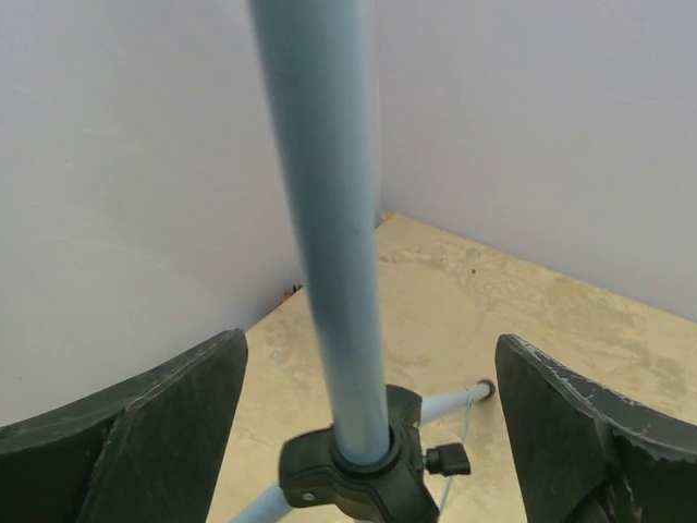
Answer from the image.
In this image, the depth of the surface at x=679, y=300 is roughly 0.513 metres.
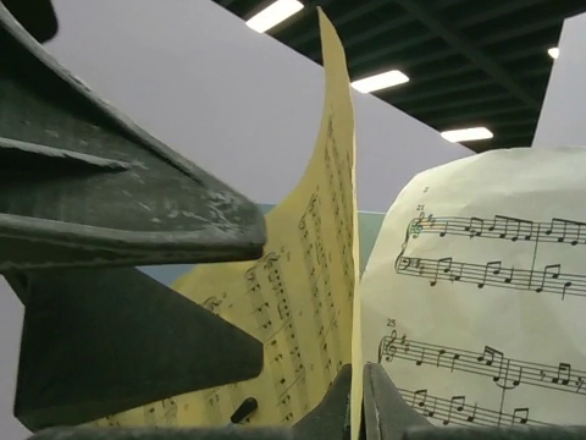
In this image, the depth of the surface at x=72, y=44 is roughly 0.545 metres.
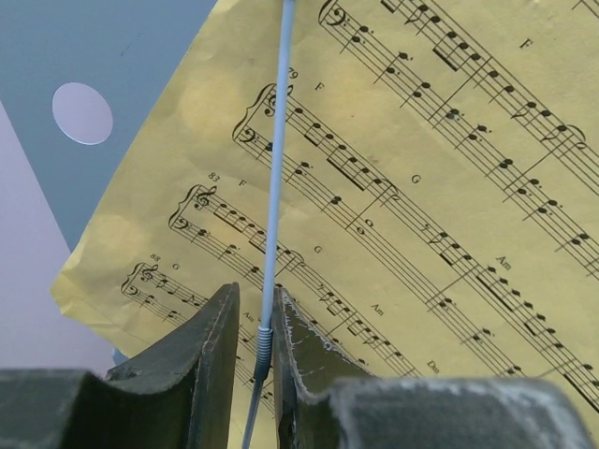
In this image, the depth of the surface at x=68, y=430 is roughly 0.030 metres.
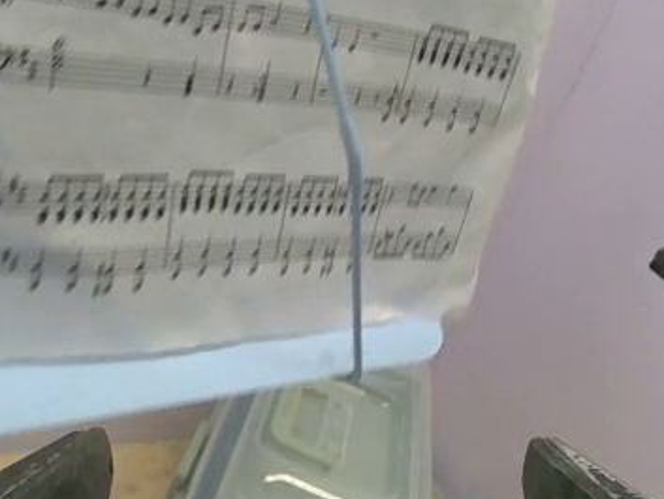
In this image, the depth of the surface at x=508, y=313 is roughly 1.047 metres.
